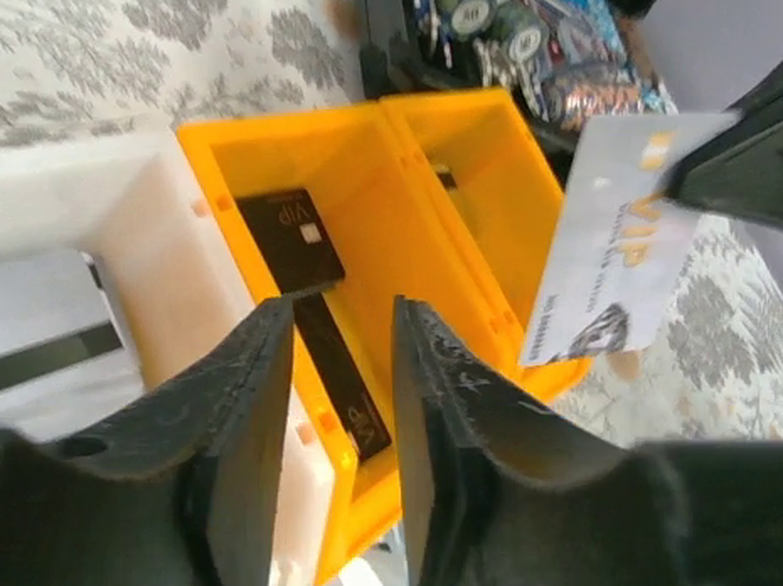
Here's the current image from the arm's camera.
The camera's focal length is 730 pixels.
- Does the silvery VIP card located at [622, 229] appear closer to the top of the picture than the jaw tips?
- Yes.
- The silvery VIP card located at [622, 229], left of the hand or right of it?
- Right.
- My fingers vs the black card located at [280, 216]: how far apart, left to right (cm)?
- 3.6 cm to the left.
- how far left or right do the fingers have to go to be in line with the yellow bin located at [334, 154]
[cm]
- 0.9 cm to the left.
